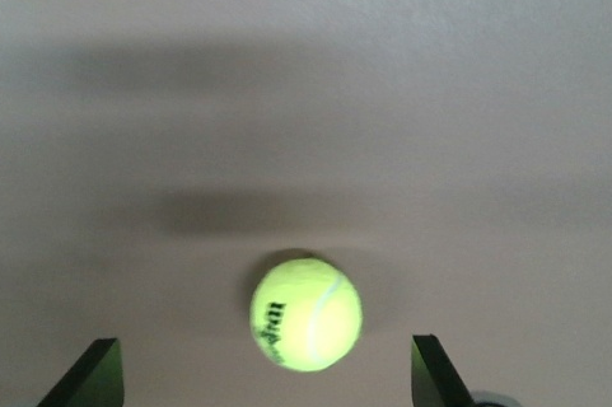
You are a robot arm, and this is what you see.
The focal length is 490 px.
Prompt: How far must I translate sideways so my jaws align with the yellow-green tennis ball?
Response: 0.6 inches right

Prompt: 8.3 inches forward along the gripper axis — would that still leave it short of the yellow-green tennis ball?
Response: no

